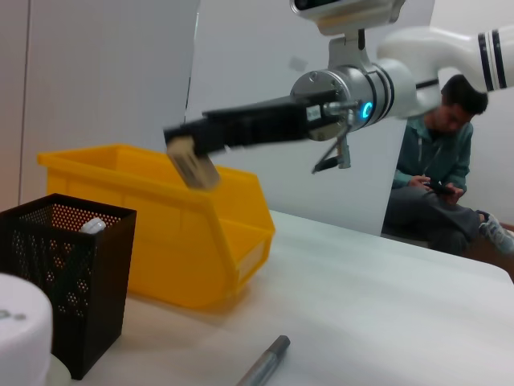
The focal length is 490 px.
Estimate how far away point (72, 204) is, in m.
0.401
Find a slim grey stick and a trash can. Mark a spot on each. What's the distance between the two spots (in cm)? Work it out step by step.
Slim grey stick: pixel (268, 362), depth ≈ 38.8 cm
Trash can: pixel (79, 268), depth ≈ 33.1 cm
Difference across the image ≈ 15.3 cm
Depth difference = 38.8 − 33.1 = 5.7 cm
Total distance = √(difference across the image² + depth difference²) = √(15.3² + 5.7²) = 16.3 cm
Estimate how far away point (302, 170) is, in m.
0.917
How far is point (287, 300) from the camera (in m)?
0.537
